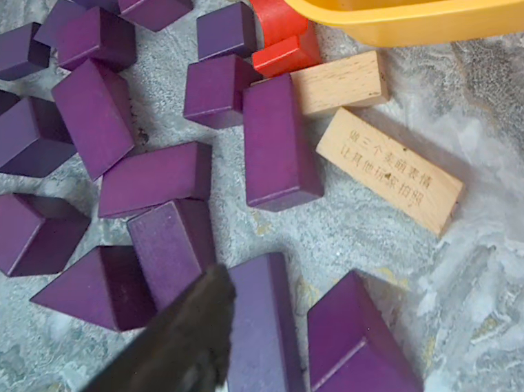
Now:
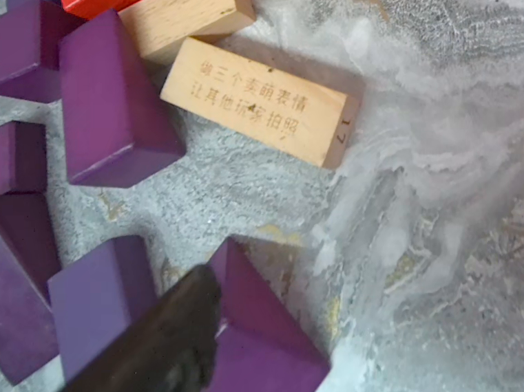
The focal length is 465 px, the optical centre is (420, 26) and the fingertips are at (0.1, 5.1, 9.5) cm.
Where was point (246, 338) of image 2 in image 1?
[372, 354]
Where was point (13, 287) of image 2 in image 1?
[187, 273]
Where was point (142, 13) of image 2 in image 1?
[306, 79]
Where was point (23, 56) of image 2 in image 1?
[221, 98]
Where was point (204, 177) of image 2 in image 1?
[336, 218]
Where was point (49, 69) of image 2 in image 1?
[235, 111]
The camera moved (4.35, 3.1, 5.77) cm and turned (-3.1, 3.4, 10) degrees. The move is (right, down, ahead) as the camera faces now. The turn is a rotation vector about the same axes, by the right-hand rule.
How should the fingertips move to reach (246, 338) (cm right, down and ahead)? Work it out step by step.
Match in image 1: (372, 354)
Lens distortion: small
Without the rotation = (372, 354) rotated by (3.1, -3.4, -10) degrees = (400, 325)
Disparity in x = 400 − 246 = 154 px
Pixels from centre = 400 − 420 = -20 px
Depth = (focal length × move right − pixels from centre × move ahead) ÷ disparity = (465 × 4.35 − (-20) × 5.77) ÷ 154 = (2022.75 − (-115.4)) ÷ 154 = 2138.15 ÷ 154 = 13.9 cm
Right of the camera ≈ -5.2 cm
Down from the camera ≈ 8.7 cm
Offset = (right, down, depth) − fingertips = (-5.2, 8.7, 13.9) − (0.1, 5.1, 9.5) = (-5.3, 3.6, 4.4) cm
Between the fingers? no
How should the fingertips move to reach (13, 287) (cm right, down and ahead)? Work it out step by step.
Match in image 1: (187, 273)
Lens distortion: small
Without the rotation = (187, 273) rotated by (3.1, -3.4, -10) degrees = (204, 287)
Disparity in x = 204 − 13 = 191 px
Pixels from centre = 204 − 420 = -216 px
Depth = (focal length × move right − pixels from centre × move ahead) ÷ disparity = (465 × 4.35 − (-216) × 5.77) ÷ 191 = (2022.75 − (-1246.32)) ÷ 191 = 3269.07 ÷ 191 = 17.1 cm
Right of the camera ≈ -15.0 cm
Down from the camera ≈ 9.0 cm
Offset = (right, down, depth) − fingertips = (-15.0, 9.0, 17.1) − (0.1, 5.1, 9.5) = (-15.1, 3.9, 7.6) cm
Between the fingers? no
